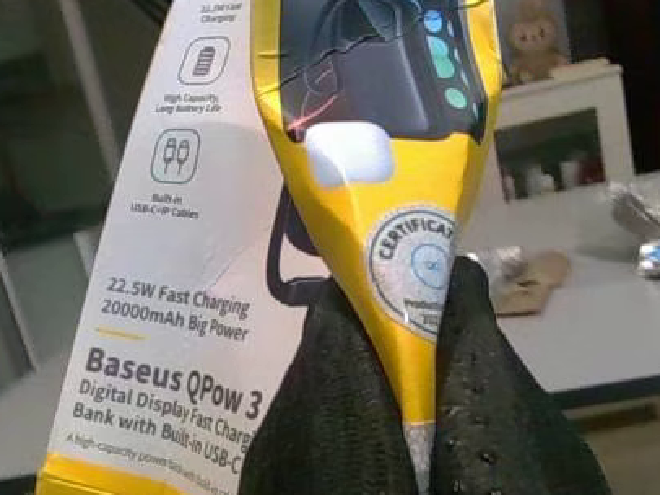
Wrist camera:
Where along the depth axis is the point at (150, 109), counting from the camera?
5.8 inches
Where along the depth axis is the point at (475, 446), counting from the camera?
2.4 inches
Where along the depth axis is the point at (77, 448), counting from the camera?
5.3 inches
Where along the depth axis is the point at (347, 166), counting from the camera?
3.2 inches
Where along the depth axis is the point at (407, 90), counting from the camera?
3.5 inches
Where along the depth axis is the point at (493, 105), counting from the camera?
3.5 inches
